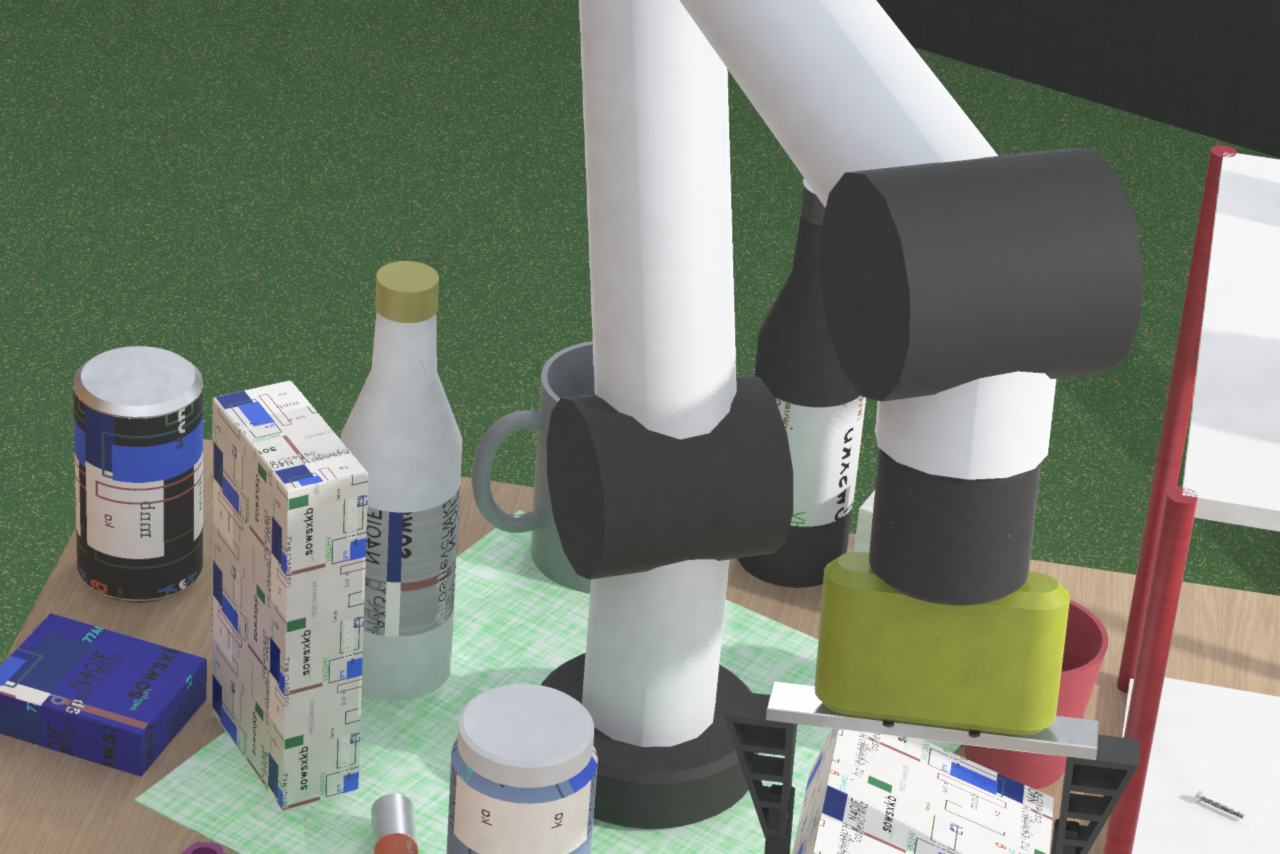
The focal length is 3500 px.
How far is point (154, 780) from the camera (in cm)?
170.7
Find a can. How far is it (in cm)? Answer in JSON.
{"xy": [138, 473], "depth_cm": 178.2}
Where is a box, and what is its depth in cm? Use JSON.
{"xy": [288, 593], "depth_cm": 162.2}
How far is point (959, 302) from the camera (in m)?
1.263
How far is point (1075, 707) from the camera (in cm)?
172.0
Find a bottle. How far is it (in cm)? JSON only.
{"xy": [407, 492], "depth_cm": 170.5}
